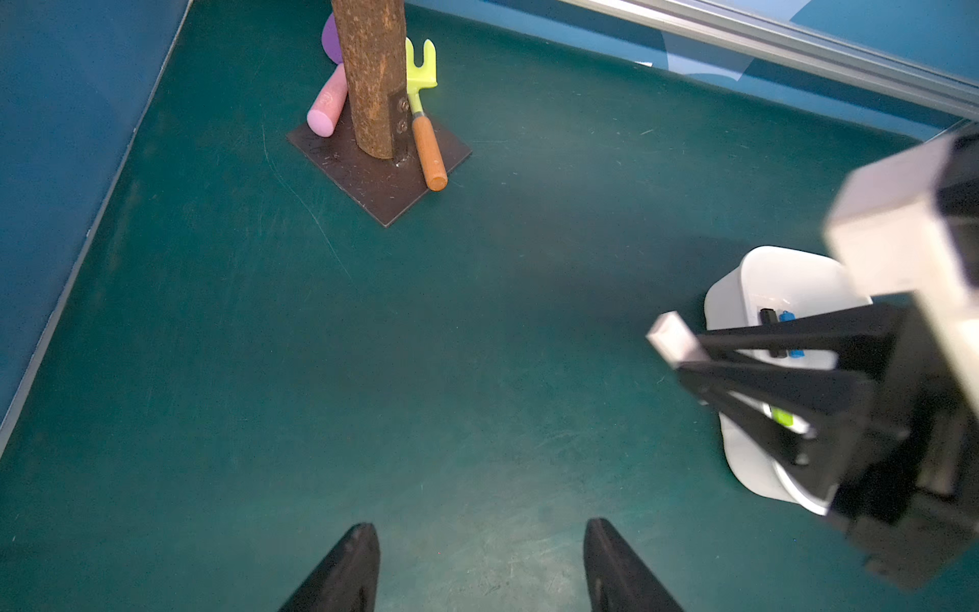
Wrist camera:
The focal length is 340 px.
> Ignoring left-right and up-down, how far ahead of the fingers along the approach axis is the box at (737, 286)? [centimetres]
That'd be 26.1cm.
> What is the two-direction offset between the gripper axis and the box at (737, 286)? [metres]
Shift 0.256m right and 0.041m down.
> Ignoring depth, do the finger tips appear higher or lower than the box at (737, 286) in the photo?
In the photo, the finger tips appear lower than the box at (737, 286).
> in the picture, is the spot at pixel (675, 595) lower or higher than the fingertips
In the picture, the spot at pixel (675, 595) appears lower than the fingertips.
